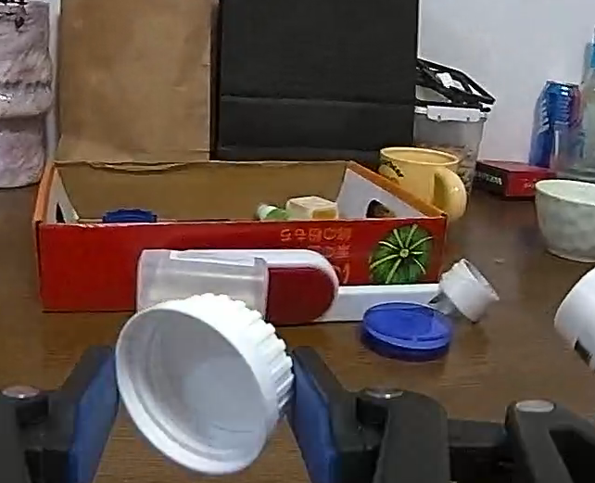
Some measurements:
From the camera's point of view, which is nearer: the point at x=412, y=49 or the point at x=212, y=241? point at x=212, y=241
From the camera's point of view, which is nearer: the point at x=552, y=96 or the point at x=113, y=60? point at x=113, y=60
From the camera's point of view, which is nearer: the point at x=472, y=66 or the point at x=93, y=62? point at x=93, y=62
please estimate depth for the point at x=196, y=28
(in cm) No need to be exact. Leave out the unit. 85
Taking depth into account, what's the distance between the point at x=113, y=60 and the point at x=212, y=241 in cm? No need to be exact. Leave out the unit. 45
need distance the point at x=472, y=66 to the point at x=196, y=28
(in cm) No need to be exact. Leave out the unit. 42
